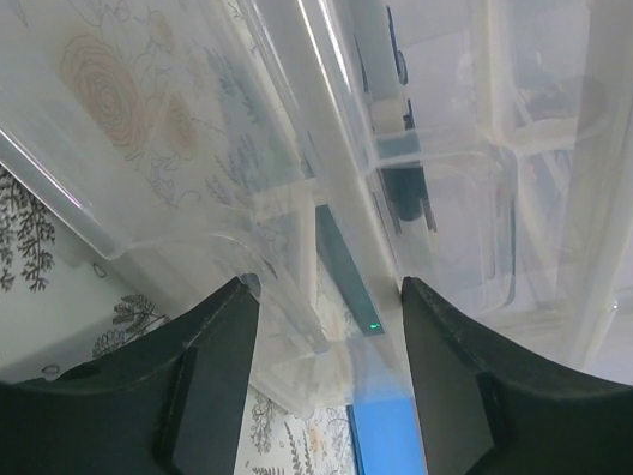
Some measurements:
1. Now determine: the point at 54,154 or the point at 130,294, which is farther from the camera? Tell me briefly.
My answer is the point at 130,294.
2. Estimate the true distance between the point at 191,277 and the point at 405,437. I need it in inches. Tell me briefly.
Straight line: 18in.
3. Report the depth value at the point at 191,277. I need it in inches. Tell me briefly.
Roughly 6in from the viewpoint.
